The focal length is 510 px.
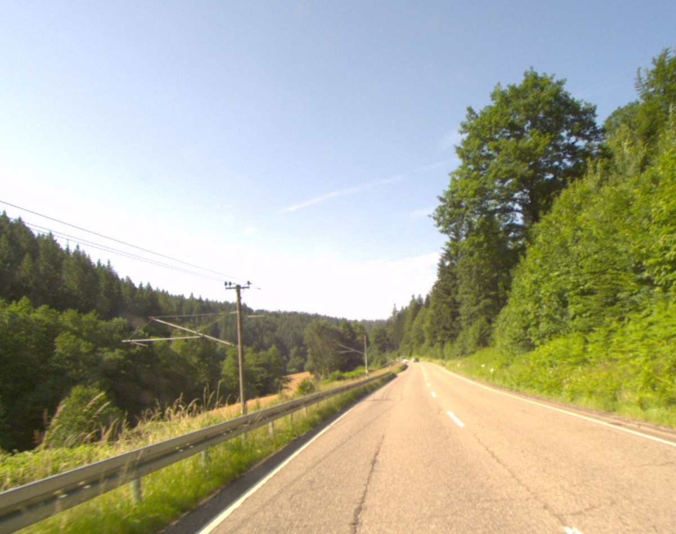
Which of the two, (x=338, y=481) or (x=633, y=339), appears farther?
(x=633, y=339)

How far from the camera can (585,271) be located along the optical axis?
21.0 metres

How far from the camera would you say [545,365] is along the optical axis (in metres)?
22.0

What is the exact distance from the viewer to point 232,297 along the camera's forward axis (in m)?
25.2

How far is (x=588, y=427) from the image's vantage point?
40.0ft

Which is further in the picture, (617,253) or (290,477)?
(617,253)

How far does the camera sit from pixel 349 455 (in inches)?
363

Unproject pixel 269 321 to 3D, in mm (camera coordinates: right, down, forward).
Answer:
(-2891, 2509, 23085)

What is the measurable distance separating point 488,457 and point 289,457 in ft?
12.2

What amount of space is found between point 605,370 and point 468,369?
37.3 metres

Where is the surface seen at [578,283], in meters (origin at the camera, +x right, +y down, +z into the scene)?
(10.37, 0.69, 21.33)

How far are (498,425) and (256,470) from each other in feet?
25.1

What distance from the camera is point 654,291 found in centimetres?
1622

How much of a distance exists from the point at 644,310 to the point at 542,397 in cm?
514

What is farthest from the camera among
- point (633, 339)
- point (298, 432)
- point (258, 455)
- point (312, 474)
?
point (633, 339)

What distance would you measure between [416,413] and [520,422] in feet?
15.0

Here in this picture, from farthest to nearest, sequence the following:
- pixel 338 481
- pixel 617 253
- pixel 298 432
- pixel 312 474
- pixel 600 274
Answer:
1. pixel 600 274
2. pixel 617 253
3. pixel 298 432
4. pixel 312 474
5. pixel 338 481

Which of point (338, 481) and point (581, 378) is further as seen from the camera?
point (581, 378)

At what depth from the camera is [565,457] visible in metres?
8.37

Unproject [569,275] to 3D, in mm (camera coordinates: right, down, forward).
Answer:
(11186, 399, 23933)

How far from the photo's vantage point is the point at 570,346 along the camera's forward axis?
19.8 metres

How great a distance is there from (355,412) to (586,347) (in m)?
10.5

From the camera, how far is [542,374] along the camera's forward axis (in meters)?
21.0
